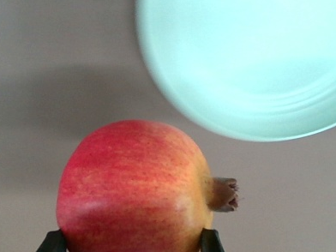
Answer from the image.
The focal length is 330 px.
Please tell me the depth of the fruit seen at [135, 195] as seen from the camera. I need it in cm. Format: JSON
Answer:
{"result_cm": 13.3}
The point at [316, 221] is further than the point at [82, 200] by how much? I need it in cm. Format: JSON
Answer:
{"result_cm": 24.0}
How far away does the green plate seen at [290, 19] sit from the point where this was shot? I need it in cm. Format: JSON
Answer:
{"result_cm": 27.4}
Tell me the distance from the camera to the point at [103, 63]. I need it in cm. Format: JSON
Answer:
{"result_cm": 29.8}
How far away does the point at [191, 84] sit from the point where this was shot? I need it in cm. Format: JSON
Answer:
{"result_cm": 29.6}
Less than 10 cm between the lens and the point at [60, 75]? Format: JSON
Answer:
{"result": false}
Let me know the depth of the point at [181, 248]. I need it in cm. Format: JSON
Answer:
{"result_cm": 13.7}
